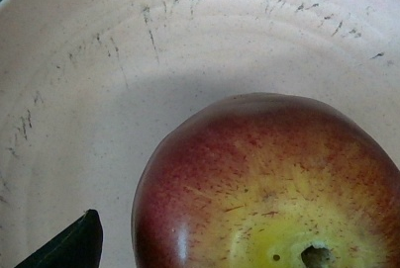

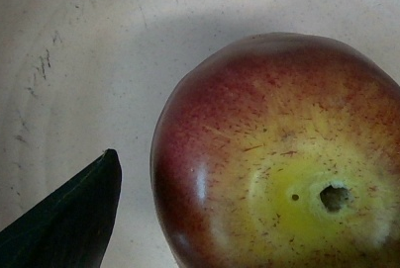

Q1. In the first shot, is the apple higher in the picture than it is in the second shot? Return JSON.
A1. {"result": "no"}

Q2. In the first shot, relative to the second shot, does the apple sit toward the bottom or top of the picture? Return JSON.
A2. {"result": "bottom"}

